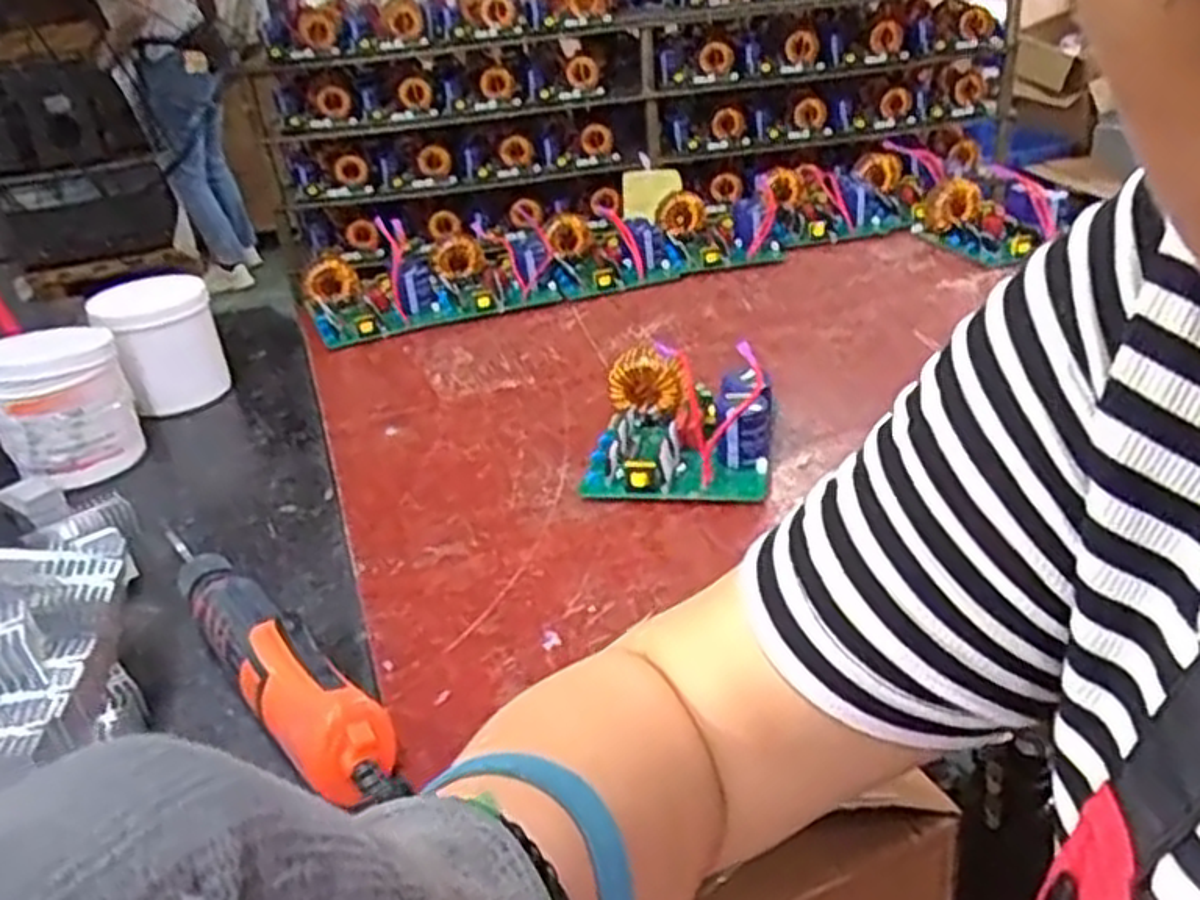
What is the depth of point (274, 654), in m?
0.489
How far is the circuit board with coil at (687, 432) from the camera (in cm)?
67.2
